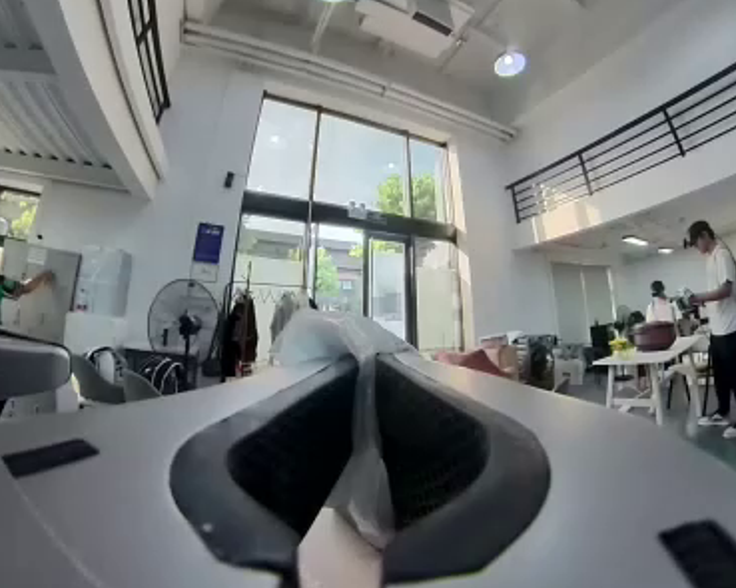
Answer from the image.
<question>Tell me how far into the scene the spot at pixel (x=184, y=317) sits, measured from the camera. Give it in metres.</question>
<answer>around 2.415 m</answer>
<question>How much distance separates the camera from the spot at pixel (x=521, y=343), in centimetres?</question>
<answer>around 389.6 cm</answer>
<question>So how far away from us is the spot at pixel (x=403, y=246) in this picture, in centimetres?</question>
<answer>around 459.3 cm</answer>
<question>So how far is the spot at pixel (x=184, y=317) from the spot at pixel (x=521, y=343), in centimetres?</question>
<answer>around 391.7 cm</answer>
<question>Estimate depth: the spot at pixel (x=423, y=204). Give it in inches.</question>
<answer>around 189.7 in</answer>
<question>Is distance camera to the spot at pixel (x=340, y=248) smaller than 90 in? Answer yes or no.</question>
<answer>no</answer>
